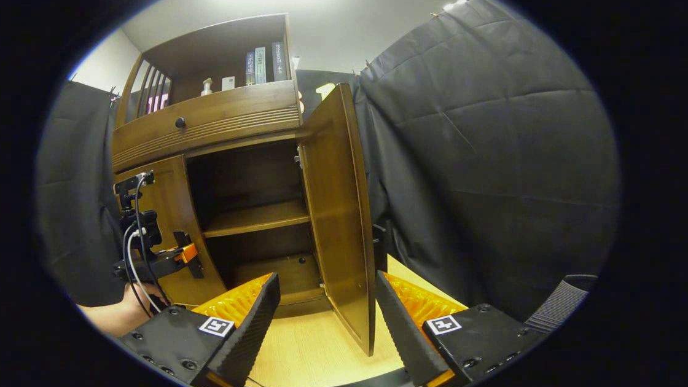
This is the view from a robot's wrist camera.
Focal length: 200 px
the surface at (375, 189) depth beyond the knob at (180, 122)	97.8 cm
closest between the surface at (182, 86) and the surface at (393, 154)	the surface at (182, 86)
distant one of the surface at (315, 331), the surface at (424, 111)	the surface at (424, 111)
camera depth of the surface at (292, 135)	41.1 cm
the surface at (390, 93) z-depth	101.9 cm
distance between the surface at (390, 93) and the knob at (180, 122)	109.1 cm
